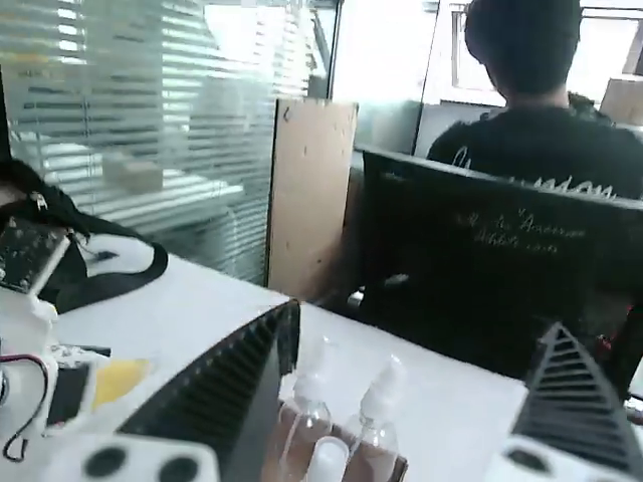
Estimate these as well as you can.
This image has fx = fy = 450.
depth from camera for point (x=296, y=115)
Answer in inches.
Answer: 50.1 inches
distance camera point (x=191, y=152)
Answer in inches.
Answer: 43.1 inches
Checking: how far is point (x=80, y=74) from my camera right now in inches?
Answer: 32.9 inches
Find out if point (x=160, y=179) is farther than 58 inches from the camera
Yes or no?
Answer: No
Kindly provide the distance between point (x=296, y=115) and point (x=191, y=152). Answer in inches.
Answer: 12.9 inches
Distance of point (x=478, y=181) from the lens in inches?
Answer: 25.1 inches
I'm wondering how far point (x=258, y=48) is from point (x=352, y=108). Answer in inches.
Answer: 16.9 inches
